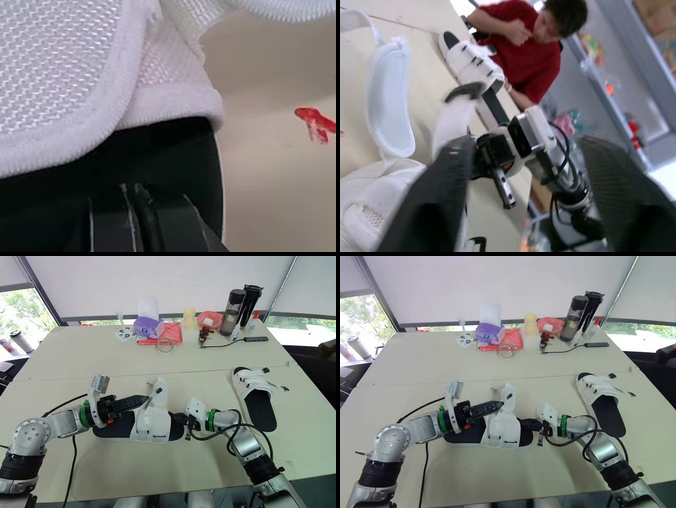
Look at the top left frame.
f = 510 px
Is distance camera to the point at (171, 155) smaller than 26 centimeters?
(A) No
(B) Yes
B
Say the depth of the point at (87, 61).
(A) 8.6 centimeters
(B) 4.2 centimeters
A
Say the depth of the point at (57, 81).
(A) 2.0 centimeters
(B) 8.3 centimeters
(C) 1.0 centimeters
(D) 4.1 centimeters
B
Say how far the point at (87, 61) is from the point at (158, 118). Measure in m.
0.021 meters
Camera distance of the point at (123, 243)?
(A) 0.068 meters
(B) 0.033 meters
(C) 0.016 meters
A
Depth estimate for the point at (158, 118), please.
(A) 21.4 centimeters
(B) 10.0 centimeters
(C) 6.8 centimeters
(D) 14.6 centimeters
B
